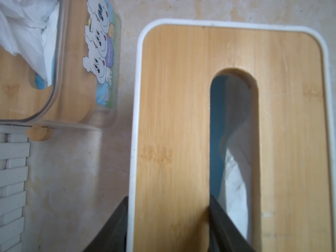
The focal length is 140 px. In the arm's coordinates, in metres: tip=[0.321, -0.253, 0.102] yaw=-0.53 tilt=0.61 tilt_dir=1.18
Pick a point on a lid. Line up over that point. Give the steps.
Lid: pixel (172, 109)
Where the gripper would land: (167, 204)
Gap right in the image: about 0.005 m
Gap up in the image: about 0.056 m
Image right, in the arm's axes = (cos(yaw), sin(yaw)) = (cos(-0.53), sin(-0.53)) = (0.863, -0.506)
Image up, in the arm's axes = (-sin(yaw), cos(yaw)) = (0.506, 0.863)
Move = gap right * image right + gap up * image up = 0.005 * (0.863, -0.506) + 0.056 * (0.506, 0.863) = (0.033, 0.046) m
Goal = tip + move = (0.321, -0.253) + (0.033, 0.046) = (0.354, -0.207) m
Length of the move = sqrt(0.033^2 + 0.046^2) = 0.057 m
Already lined up (within 0.02 m)? 0.057 >= 0.02, so no
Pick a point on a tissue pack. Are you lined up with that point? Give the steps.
Tissue pack: pixel (235, 174)
Where the gripper would land: (167, 204)
Gap right in the image: about 0.043 m
Gap up in the image: about 0.019 m
Image right, in the arm's axes = (cos(yaw), sin(yaw)) = (cos(-0.53), sin(-0.53)) = (0.863, -0.506)
Image up, in the arm's axes = (-sin(yaw), cos(yaw)) = (0.506, 0.863)
Move = gap right * image right + gap up * image up = 0.043 * (0.863, -0.506) + 0.019 * (0.506, 0.863) = (0.047, -0.005) m
Goal = tip + move = (0.321, -0.253) + (0.047, -0.005) = (0.368, -0.258) m
Length of the move = sqrt(0.047^2 + (-0.005)^2) = 0.047 m
Lined up (within 0.02 m)? 0.047 >= 0.02, so no
